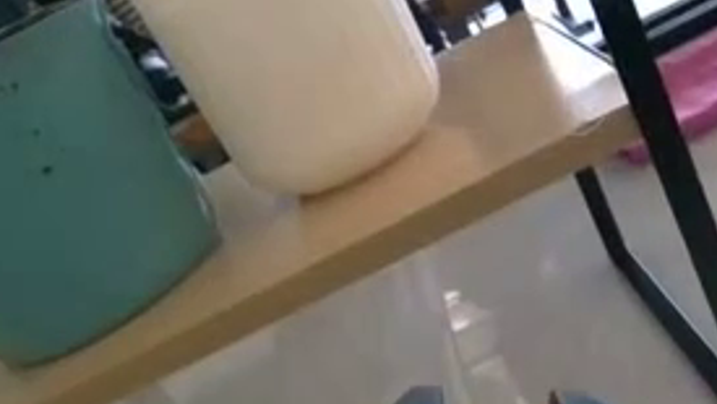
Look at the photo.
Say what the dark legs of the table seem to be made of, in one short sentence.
They seem to be made of black-painted metal.

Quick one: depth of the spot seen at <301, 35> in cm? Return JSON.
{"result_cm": 27.7}

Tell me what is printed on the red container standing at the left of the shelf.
That container is teal, not red.

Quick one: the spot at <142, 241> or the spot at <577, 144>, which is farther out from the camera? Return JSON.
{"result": "spot at <142, 241>"}

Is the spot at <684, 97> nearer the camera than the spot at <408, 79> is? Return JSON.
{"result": false}

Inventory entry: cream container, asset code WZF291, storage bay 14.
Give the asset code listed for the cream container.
WZF291

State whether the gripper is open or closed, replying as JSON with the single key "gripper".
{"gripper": "open"}

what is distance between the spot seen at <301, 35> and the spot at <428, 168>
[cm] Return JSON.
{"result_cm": 5.8}

